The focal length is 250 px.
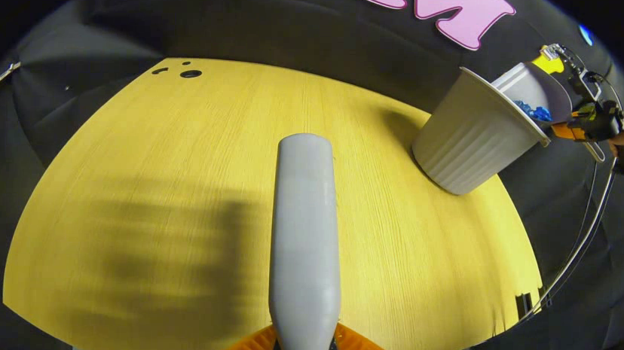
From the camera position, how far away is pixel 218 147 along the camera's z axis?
34.2 centimetres

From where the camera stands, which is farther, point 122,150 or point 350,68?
point 350,68

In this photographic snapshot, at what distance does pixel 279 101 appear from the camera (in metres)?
0.48

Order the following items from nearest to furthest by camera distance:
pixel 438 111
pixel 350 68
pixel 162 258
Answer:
pixel 162 258 < pixel 438 111 < pixel 350 68

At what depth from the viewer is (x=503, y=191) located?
0.57m

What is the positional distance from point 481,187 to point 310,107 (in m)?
0.48

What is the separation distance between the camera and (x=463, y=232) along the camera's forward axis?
1.216 ft

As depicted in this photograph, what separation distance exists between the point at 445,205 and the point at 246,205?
35.3cm

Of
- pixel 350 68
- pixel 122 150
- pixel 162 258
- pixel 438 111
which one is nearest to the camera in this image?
pixel 162 258

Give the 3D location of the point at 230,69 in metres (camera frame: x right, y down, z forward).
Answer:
(-0.205, -0.322, 0.552)

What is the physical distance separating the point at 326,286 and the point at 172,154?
30.9 centimetres

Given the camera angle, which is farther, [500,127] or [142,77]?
[142,77]

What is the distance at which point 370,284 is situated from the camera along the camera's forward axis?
10.00 inches

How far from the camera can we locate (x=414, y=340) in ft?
0.69

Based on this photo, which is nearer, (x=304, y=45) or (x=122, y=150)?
(x=122, y=150)

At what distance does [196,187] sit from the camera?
0.28m

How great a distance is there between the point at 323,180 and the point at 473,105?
354mm

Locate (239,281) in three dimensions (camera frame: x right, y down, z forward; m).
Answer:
(-0.075, 0.121, 0.215)

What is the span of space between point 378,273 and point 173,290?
240 mm

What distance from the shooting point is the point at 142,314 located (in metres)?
0.15

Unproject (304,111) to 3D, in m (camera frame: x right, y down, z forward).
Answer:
(-0.015, -0.148, 0.478)

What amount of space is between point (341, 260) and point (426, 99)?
2.110ft

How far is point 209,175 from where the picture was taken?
300mm
